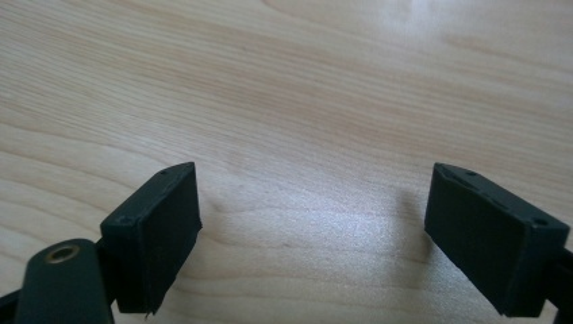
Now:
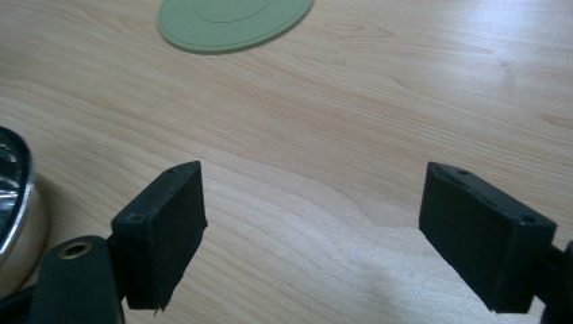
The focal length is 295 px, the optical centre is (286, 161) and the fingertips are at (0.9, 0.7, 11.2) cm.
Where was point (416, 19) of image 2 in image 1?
out of view
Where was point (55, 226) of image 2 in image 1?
out of view
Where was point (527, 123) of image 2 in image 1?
[425, 46]
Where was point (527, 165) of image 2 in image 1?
[423, 102]
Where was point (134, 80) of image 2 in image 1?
out of view
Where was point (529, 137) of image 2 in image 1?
[425, 64]
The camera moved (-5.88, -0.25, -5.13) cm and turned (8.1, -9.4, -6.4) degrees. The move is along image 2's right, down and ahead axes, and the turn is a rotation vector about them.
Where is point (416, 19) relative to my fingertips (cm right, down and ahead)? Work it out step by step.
Same point in image 1: out of view, so can't triangulate
Estimated depth ≈ 24.5 cm
Right of the camera ≈ 11.0 cm
Down from the camera ≈ -11.9 cm
From the fingertips = (right, down, depth) - fingertips = (11.0, -11.9, 24.5) - (0.9, 0.7, 11.2) = (10.1, -12.6, 13.3) cm
Between the fingers? no
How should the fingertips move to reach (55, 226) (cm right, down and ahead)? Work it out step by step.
Same point in image 1: out of view, so can't triangulate
Estimated depth ≈ 18.8 cm
Right of the camera = (x - centre x) × depth / focal length = (55 - 286) × 18.8 / 295 = -14.7 cm
Down from the camera = (y - centre y) × depth / focal length = (226 - 161) × 18.8 / 295 = 4.1 cm
From the fingertips = (right, down, depth) - fingertips = (-14.7, 4.1, 18.8) - (0.9, 0.7, 11.2) = (-15.6, 3.4, 7.6) cm
Between the fingers? no
